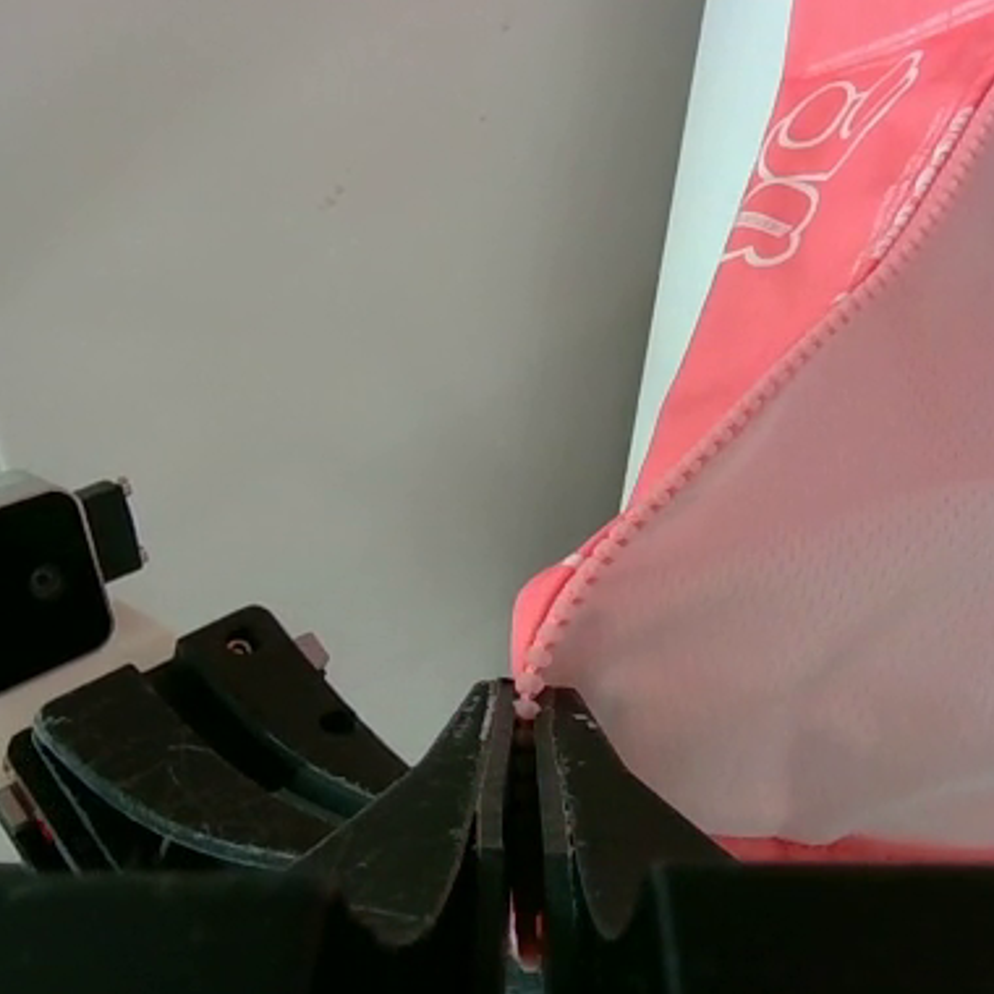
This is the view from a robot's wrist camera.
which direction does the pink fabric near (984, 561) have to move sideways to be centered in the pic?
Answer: Left
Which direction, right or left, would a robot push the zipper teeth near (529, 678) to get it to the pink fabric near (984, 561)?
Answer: Right
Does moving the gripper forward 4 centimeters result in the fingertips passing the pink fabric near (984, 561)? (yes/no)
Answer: Yes
